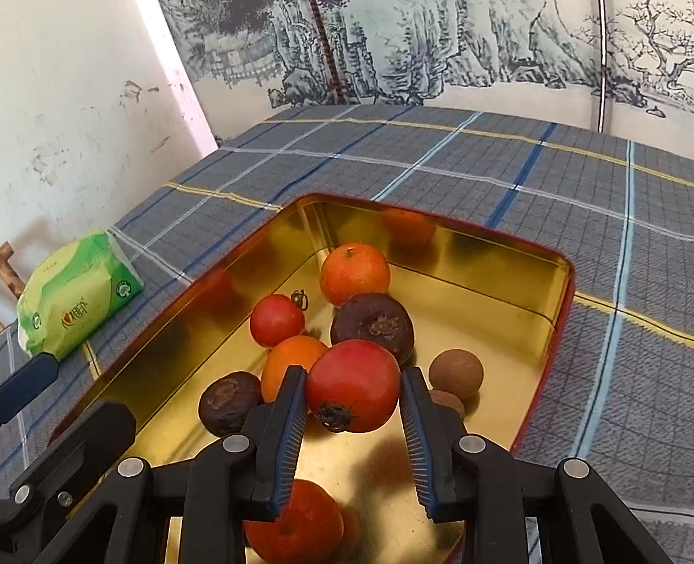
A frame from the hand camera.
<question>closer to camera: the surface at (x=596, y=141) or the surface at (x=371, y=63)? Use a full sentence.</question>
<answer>Of the surface at (x=596, y=141) and the surface at (x=371, y=63), the lower depth value goes to the surface at (x=596, y=141).</answer>
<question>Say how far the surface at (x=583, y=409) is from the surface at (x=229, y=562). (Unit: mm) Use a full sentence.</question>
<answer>Going straight from the surface at (x=583, y=409) to the surface at (x=229, y=562) covers 162 millimeters.</answer>
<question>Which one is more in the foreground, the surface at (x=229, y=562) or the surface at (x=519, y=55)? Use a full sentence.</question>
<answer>The surface at (x=229, y=562) and the surface at (x=519, y=55) differ in depth, and the closer of them is the surface at (x=229, y=562).</answer>
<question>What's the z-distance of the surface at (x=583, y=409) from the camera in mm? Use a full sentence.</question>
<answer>The surface at (x=583, y=409) has a depth from the camera of 135 millimeters.</answer>
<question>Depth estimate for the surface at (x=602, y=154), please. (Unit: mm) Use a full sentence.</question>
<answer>Measured from the camera, the surface at (x=602, y=154) is 290 millimeters away.</answer>
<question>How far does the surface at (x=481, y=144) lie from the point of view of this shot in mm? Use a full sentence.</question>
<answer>Seen from the camera, the surface at (x=481, y=144) lies at a depth of 347 millimeters.</answer>
